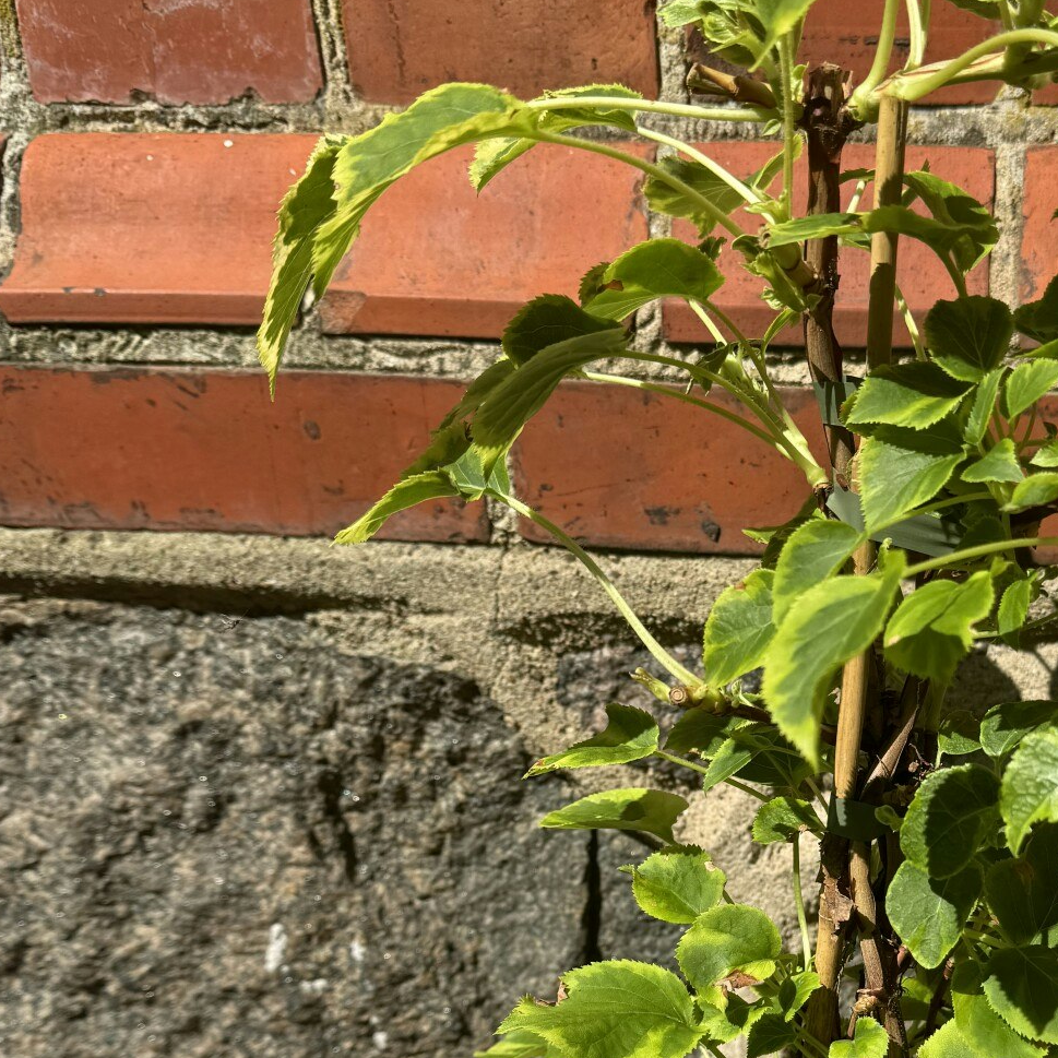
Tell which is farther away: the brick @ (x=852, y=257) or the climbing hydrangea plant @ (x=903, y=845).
the brick

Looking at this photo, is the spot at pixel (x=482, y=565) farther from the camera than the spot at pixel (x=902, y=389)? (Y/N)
Y

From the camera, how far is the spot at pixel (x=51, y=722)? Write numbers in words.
ninety-three centimetres

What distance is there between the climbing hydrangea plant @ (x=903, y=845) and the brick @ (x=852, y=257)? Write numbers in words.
thirty-one centimetres

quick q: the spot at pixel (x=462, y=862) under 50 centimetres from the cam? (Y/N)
N

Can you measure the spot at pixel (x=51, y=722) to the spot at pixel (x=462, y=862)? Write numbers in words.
nineteen centimetres

